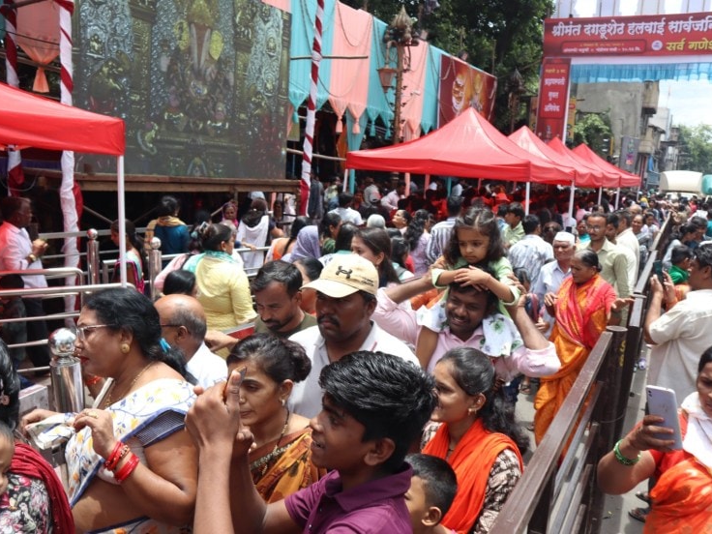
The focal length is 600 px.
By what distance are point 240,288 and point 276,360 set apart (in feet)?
7.14

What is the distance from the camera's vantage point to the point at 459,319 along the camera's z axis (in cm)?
287

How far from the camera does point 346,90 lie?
13.9m

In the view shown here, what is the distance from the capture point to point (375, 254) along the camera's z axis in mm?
3714

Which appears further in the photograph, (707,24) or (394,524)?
(707,24)

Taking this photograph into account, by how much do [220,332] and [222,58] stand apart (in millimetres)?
6754

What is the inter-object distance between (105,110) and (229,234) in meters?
4.06

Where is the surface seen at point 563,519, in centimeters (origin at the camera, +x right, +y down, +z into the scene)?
(84, 102, 244)

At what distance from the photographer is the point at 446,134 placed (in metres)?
8.37

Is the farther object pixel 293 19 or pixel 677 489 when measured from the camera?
pixel 293 19

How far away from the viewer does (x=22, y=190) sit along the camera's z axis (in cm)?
713

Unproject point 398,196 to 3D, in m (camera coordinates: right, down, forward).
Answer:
(0.94, -1.56, 13.43)

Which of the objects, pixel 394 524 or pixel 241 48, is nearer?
pixel 394 524

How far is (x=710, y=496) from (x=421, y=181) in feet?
60.7

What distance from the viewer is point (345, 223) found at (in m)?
4.48

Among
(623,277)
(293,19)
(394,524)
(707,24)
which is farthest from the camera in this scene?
(707,24)

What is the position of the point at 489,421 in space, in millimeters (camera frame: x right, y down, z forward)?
(509, 586, 2295)

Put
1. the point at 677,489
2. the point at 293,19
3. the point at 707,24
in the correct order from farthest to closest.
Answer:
the point at 707,24 > the point at 293,19 > the point at 677,489

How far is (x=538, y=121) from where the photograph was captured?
1961cm

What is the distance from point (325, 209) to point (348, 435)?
1141 cm

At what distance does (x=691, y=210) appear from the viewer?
2379 cm

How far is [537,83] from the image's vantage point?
25.8 metres

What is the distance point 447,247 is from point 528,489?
70.2 inches
